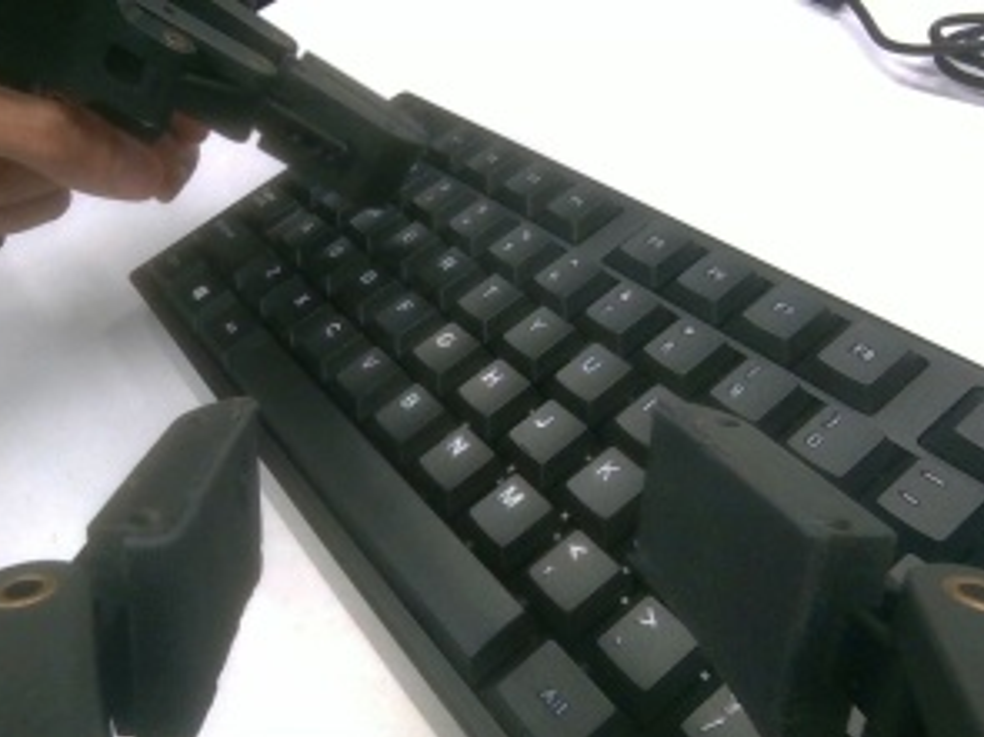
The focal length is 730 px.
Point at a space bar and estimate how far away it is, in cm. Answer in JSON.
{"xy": [468, 611], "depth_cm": 14.5}
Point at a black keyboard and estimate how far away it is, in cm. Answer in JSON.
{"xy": [458, 331], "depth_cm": 19.0}
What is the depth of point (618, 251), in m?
0.19
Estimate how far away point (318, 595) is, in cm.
17.8
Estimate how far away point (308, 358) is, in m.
0.20
